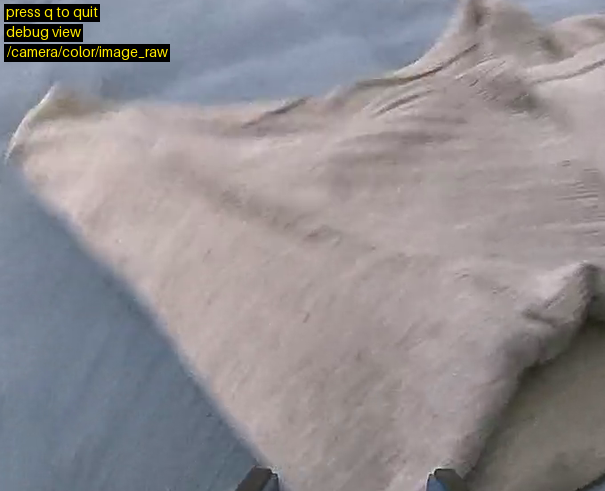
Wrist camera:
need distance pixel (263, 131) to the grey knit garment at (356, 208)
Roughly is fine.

About 0.07 m apart.

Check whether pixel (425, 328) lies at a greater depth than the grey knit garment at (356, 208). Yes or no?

no

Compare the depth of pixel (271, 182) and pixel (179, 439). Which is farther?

Farther: pixel (271, 182)

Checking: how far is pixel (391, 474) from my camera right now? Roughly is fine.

About 0.17 m from the camera.

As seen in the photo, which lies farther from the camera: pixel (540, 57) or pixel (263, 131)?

Pixel (540, 57).

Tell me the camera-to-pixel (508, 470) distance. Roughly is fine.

0.18 m, roughly.

